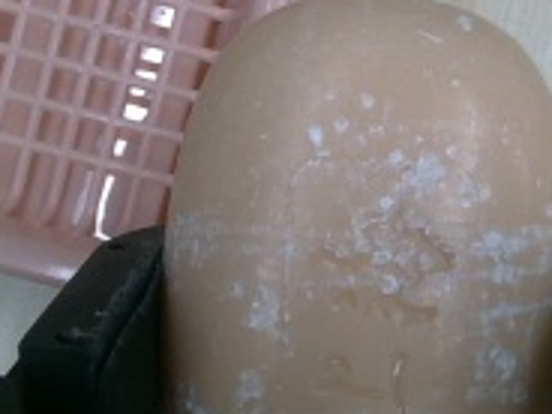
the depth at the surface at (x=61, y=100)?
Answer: 0.152 m
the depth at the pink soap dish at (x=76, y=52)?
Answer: 0.153 m
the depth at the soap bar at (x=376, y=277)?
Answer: 0.073 m
